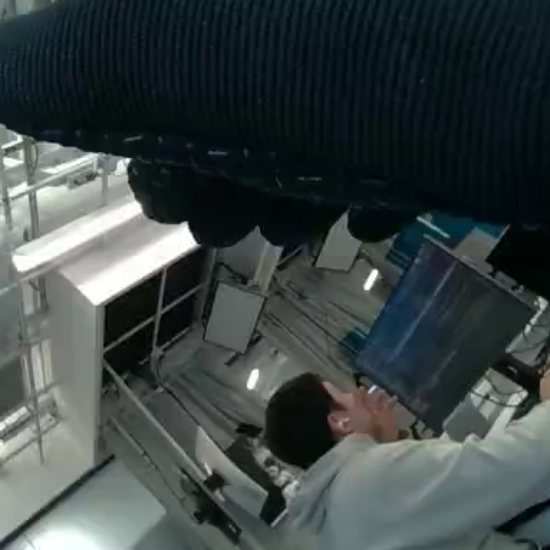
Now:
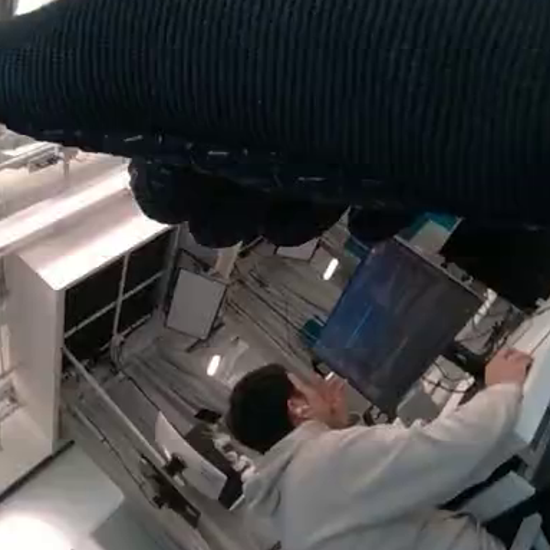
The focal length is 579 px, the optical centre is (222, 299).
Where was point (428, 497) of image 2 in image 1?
[483, 518]
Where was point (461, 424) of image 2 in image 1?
[517, 440]
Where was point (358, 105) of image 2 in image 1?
on the gripper
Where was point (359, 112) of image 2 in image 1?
on the gripper
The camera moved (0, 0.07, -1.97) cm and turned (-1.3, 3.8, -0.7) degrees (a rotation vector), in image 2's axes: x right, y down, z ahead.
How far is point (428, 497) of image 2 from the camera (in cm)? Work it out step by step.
Same point in image 1: (483, 518)
Lens distortion: small
Corrected for the turn = (483, 518) rotated by (1.3, -3.8, 0.7) degrees = (434, 500)
Disparity in x = 434 - 428 = 6 px, too small to triangulate
Depth ≈ 97.2 cm
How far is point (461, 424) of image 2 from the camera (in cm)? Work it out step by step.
Same point in image 1: (517, 440)
Lens distortion: small
Corrected for the turn = (517, 440) rotated by (1.3, -3.8, 0.7) degrees = (467, 425)
Disparity in x = 467 - 461 = 6 px, too small to triangulate
Depth ≈ 98.0 cm
